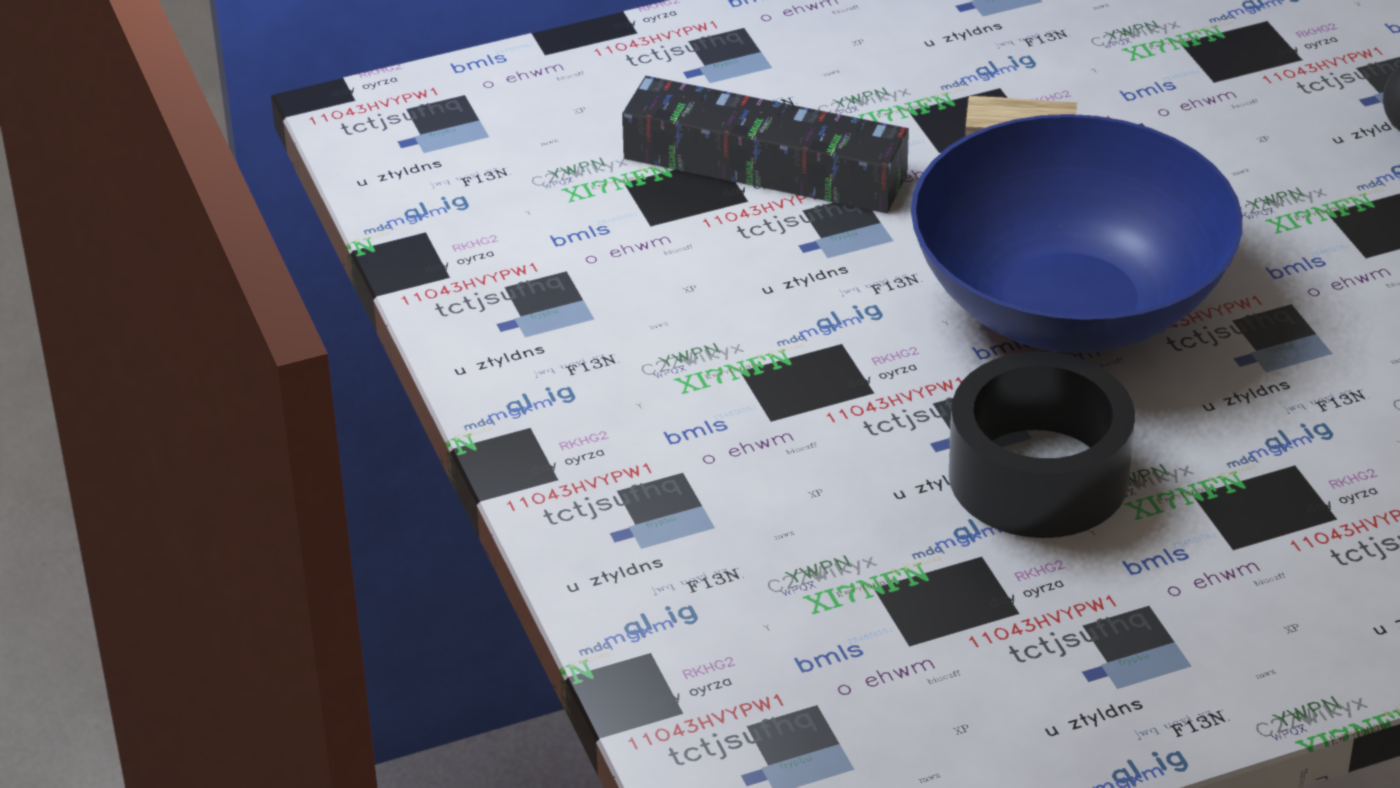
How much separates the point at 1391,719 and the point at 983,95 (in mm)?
570

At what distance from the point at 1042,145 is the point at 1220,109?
0.166 metres

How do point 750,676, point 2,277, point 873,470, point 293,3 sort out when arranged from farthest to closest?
1. point 2,277
2. point 293,3
3. point 873,470
4. point 750,676

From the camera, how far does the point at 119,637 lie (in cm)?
223.8

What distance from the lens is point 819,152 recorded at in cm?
204.4

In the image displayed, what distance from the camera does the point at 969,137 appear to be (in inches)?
78.94

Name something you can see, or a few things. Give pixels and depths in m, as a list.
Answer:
- box (766, 143): 2.053 m

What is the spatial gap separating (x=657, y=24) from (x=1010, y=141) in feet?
0.985

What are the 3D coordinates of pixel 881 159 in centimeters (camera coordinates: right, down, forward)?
(10.9, -14.1, 203.7)

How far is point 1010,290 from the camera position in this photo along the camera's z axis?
78.51 inches

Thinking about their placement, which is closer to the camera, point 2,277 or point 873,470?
point 873,470

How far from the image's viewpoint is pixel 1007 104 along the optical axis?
6.795 ft

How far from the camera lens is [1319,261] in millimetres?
2017

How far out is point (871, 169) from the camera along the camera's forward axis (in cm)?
203.8

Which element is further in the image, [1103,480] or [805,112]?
[805,112]

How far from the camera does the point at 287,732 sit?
1546 mm

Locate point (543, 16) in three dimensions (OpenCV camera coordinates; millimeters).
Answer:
(-107, -258, 2315)

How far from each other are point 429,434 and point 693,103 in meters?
0.286
